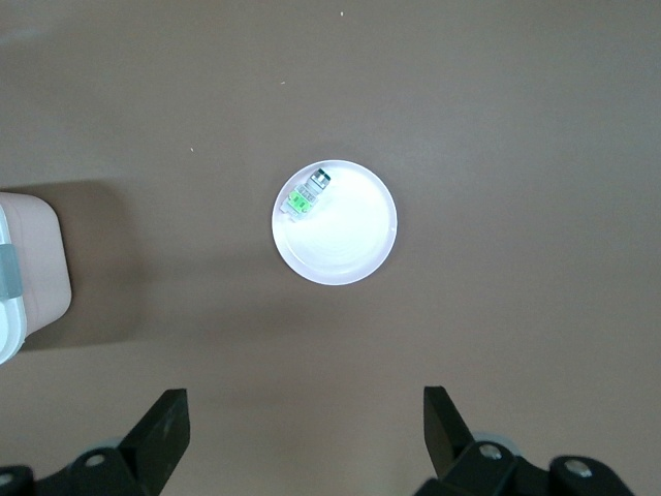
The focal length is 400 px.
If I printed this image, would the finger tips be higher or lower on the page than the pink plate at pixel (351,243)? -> lower
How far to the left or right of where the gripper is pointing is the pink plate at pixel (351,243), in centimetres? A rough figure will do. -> right by 4
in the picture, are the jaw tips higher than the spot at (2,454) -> yes
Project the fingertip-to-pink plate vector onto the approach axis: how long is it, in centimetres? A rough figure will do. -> 44
